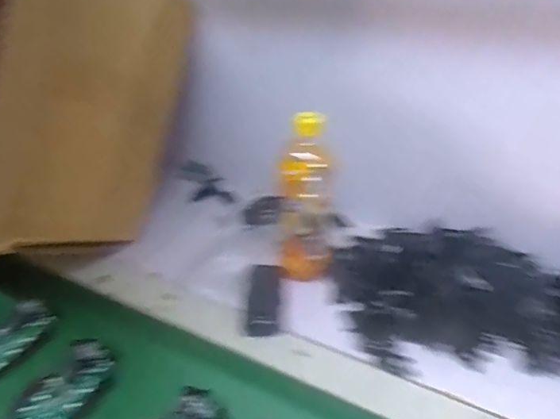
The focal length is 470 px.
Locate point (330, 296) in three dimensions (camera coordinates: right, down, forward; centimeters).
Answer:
(6.3, 10.8, 58.0)

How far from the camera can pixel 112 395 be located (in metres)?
0.479

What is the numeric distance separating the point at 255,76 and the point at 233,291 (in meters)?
0.394

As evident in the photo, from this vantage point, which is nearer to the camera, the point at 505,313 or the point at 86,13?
the point at 505,313

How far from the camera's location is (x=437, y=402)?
47.2 centimetres

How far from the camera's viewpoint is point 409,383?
492 millimetres

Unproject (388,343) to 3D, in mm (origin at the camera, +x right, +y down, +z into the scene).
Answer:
(121, 149, 520)

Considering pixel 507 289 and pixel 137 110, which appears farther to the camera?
pixel 137 110

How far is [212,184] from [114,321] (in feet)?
1.139

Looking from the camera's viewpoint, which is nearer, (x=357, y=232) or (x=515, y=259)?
(x=515, y=259)

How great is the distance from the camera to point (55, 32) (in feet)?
1.181

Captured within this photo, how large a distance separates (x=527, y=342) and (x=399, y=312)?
138 mm

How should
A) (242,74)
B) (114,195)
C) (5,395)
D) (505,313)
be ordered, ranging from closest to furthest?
(5,395) → (505,313) → (242,74) → (114,195)

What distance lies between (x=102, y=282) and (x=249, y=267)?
0.197 meters

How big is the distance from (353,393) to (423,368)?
0.083 m

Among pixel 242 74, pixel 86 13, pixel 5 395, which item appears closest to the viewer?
pixel 5 395

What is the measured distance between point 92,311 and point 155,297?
0.074 metres

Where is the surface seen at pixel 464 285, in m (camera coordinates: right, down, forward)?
(0.220, 0.090, 0.556)

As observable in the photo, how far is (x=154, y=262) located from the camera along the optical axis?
0.647 m

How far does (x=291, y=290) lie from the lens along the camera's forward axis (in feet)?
1.929

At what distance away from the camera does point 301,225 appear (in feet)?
1.913

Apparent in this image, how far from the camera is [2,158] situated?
62.7 centimetres

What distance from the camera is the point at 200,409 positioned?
1.478 feet
